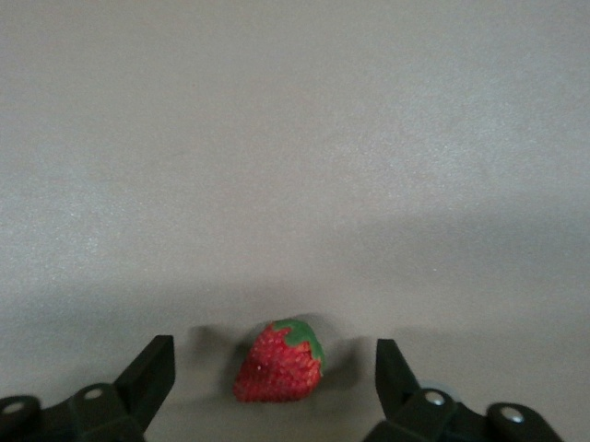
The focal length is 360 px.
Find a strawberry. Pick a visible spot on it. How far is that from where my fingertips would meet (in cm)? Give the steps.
Where the fingertips would meet: pixel (275, 359), depth ≈ 16.4 cm
Strawberry: pixel (281, 367), depth ≈ 13.7 cm
Ahead = object depth - fingertip depth = 13.7 - 16.4 = -2.7 cm
Right of the fingertips ≈ 0.4 cm
Down from the fingertips ≈ -0.7 cm
Straight-line distance = √(ahead² + right² + down²) = √((-2.7)² + 0.4² + (-0.7)²) = 2.8 cm
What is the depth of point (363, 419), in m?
0.16
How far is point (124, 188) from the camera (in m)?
0.16
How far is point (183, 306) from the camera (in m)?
0.16
